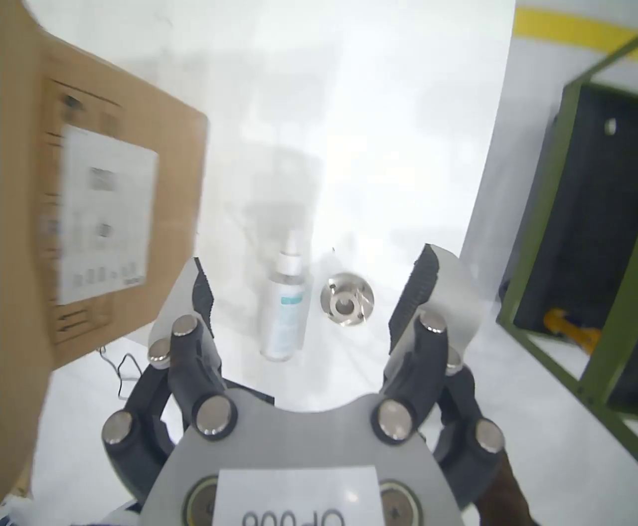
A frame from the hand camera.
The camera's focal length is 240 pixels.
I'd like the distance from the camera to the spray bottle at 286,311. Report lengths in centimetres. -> 24.1 cm
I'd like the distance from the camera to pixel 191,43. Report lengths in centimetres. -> 26.3 cm
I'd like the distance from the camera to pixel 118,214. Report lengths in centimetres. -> 18.8 cm
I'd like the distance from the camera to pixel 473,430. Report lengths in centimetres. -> 6.4 cm
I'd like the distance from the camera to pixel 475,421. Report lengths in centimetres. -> 6.6 cm
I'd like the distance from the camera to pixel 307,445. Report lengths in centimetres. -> 5.2 cm
